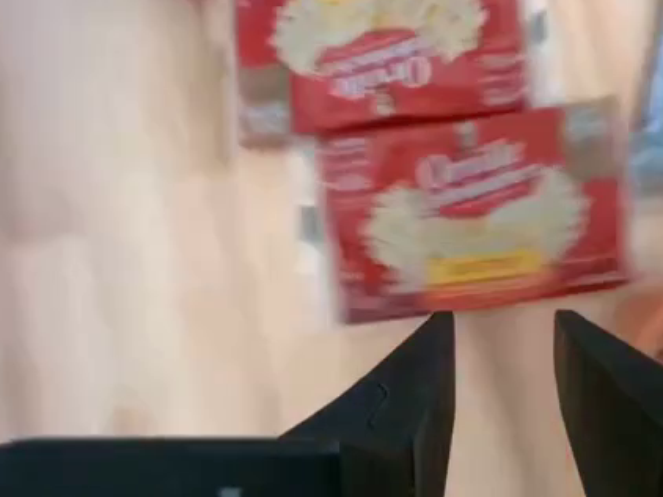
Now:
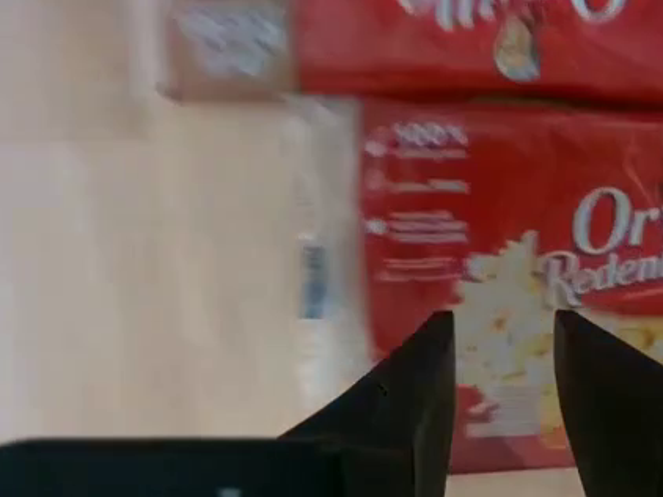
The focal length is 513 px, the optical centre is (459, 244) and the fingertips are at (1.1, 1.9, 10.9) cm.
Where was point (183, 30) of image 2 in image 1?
[247, 118]
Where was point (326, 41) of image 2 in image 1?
[305, 113]
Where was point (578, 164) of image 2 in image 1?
[418, 146]
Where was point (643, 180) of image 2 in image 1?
[450, 149]
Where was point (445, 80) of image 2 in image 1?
[355, 121]
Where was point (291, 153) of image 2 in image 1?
[294, 164]
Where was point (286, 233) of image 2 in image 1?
[292, 202]
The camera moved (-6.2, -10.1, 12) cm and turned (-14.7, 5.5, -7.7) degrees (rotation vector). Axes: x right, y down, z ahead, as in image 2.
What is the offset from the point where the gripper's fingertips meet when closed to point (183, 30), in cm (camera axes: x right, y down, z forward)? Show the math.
In image 1: (247, 118)
Lens distortion: small
Corrected for the turn = (247, 118) rotated by (14.7, -5.5, 7.7) degrees = (190, -82)
Shift in y = -82 - 30 = -112 px
Pixels from centre = -82 - 244 = -326 px
Depth = (focal length * move down - pixels from centre * move ahead) / shift = (513 * (-10.1) - (-326) * 12) / (-112) = (-5181.3 - (-3912)) / (-112) = -1269.3 / (-112) = 11.3 cm
Right of the camera = (x - centre x) * depth / focal length = (183 - 459) * 11.3 / 513 = -6.1 cm
Down from the camera = (y - centre y) * depth / focal length = (30 - 244) * 11.3 / 513 = -4.7 cm
From the fingertips = (right, down, depth) - fingertips = (-6.1, -4.7, 11.3) - (1.1, 1.9, 10.9) = (-7.2, -6.6, 0.4) cm
Is that point where the fingertips would close? no
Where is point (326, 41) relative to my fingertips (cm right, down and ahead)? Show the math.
In image 1: (305, 113)
Lens distortion: small
Corrected for the turn = (305, 113) rotated by (14.7, -5.5, 7.7) degrees = (260, -76)
Shift in y = -76 - 41 = -117 px
Pixels from centre = -76 - 244 = -320 px
Depth = (focal length * move down - pixels from centre * move ahead) / shift = (513 * (-10.1) - (-320) * 12) / (-117) = (-5181.3 - (-3840)) / (-117) = -1341.3 / (-117) = 11.5 cm
Right of the camera = (x - centre x) * depth / focal length = (326 - 459) * 11.5 / 513 = -3.0 cm
Down from the camera = (y - centre y) * depth / focal length = (41 - 244) * 11.5 / 513 = -4.6 cm
From the fingertips = (right, down, depth) - fingertips = (-3.0, -4.6, 11.5) - (1.1, 1.9, 10.9) = (-4.1, -6.5, 0.6) cm
Is that point where the fingertips would close? no
